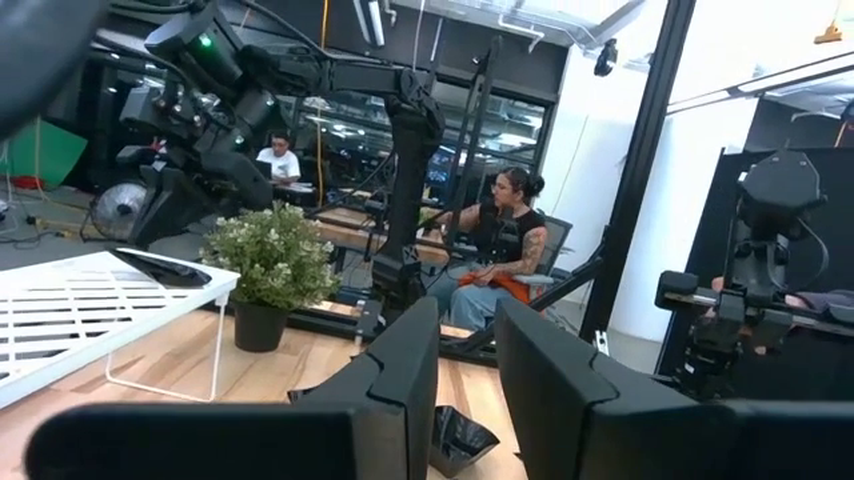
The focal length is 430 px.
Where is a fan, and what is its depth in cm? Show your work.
Pixel: (116, 206)
Edges: (104, 234), (127, 183)
Size in the image = sqrt((127 - 104)**2 + (234 - 183)**2) = 56 px
Actual size ~ 44.4 cm
Distance = focal length * actual size / size in the image = 430 * 44.4 / 56 = 340.9 cm
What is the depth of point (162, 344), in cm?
59.4
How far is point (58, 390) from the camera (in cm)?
45.5
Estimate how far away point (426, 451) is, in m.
0.08
